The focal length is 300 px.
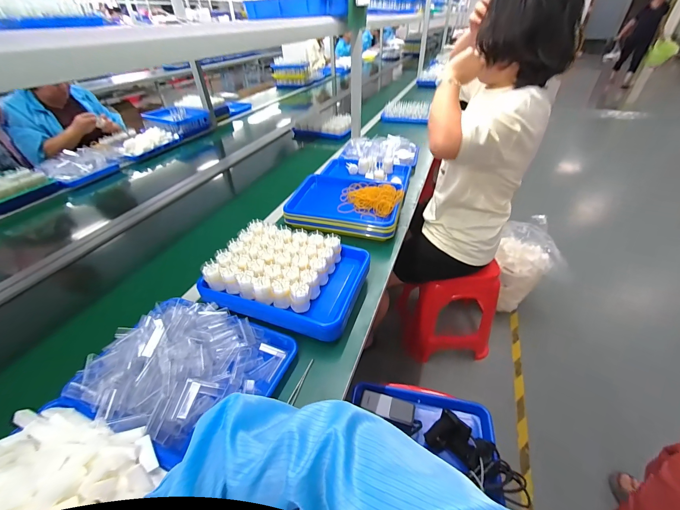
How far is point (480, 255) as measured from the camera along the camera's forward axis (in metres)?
1.069

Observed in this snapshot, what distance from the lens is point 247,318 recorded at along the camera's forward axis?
59.2 centimetres

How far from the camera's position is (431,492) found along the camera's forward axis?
0.210 m

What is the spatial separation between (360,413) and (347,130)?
1.578 m

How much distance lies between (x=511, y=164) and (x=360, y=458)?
3.060 ft

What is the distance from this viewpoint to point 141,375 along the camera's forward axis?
1.587ft

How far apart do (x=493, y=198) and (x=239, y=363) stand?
91.0cm

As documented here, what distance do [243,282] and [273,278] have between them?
0.201 ft

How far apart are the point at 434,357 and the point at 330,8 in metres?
1.489

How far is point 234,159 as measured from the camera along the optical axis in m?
1.582

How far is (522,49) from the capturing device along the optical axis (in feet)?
2.484

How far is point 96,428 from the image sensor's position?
42.7 cm

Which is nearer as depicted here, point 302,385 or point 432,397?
point 302,385

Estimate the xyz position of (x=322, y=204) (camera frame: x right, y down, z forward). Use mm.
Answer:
(-54, -160, 952)

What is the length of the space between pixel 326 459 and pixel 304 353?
0.329 m

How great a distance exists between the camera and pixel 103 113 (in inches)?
63.45

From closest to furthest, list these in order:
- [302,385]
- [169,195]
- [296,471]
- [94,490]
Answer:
[296,471] → [94,490] → [302,385] → [169,195]

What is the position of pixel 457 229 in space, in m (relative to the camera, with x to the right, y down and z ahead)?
(0.413, -0.090, 1.051)

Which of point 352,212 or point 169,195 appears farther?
point 169,195

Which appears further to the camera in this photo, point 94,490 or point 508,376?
point 508,376

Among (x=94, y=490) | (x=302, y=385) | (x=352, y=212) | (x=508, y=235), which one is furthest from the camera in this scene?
(x=508, y=235)

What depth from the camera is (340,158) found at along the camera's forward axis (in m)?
1.312

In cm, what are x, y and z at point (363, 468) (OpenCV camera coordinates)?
(1.9, 17.0, 23.9)
